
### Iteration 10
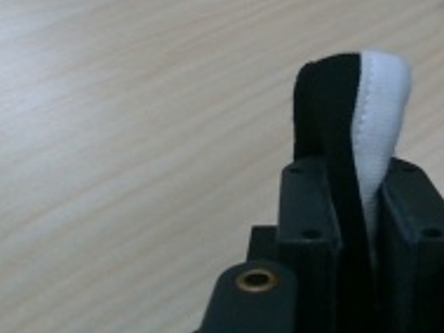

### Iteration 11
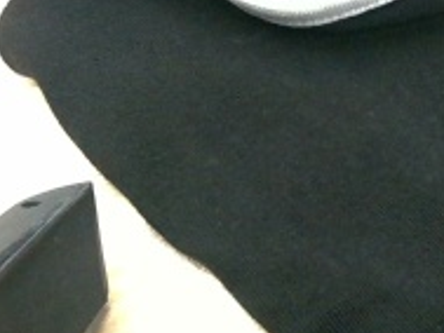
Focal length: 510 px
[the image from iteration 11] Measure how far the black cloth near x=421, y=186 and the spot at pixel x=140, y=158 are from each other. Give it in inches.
2.1 inches
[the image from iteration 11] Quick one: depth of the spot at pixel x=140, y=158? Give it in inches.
4.0 inches
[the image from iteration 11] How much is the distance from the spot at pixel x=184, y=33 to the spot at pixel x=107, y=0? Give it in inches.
0.9 inches
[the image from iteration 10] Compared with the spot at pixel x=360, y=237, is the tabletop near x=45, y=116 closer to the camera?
No
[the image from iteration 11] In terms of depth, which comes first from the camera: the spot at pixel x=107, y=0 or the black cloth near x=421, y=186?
The black cloth near x=421, y=186
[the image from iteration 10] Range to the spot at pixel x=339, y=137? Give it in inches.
4.1 inches
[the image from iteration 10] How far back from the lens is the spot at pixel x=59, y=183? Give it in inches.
8.5 inches
